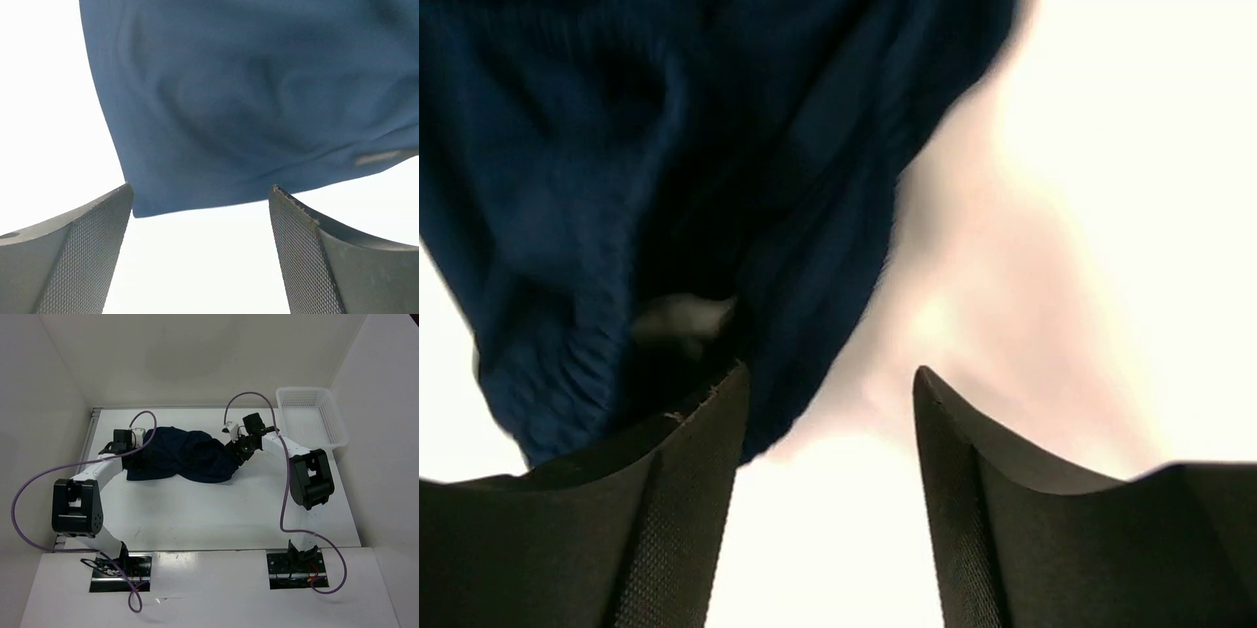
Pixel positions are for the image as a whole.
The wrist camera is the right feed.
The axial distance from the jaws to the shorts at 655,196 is 0.044 m.
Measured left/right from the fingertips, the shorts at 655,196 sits 0.051 m to the left.
